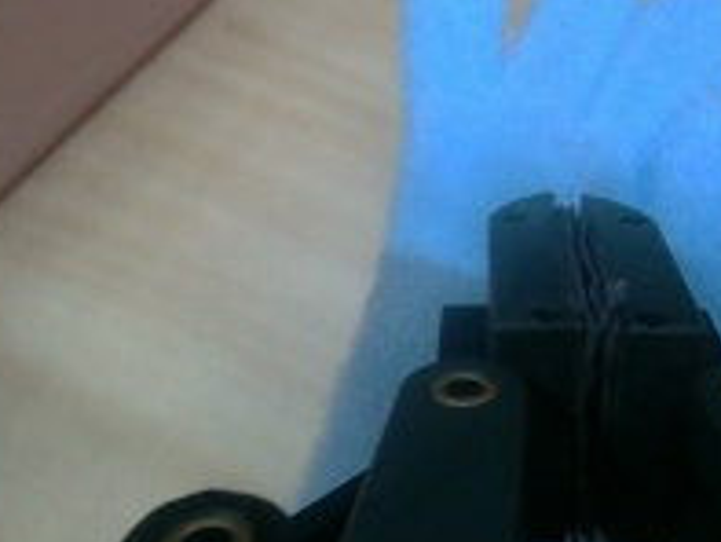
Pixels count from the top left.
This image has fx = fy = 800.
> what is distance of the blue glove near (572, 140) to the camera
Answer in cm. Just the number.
10.7
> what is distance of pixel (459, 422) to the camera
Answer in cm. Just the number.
6.6
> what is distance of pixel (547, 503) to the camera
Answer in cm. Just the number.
7.7
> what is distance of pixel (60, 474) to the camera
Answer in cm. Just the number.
22.5
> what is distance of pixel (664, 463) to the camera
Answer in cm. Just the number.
7.4
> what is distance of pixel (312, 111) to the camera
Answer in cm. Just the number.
28.2
